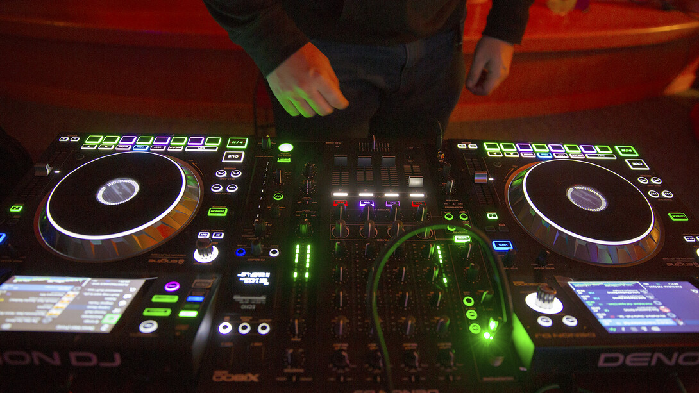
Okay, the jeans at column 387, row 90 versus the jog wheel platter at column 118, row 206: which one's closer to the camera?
The jog wheel platter
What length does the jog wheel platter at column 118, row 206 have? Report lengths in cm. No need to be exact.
Around 20 centimetres
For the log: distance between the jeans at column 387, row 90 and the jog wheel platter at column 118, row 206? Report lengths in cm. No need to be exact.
Around 48 centimetres
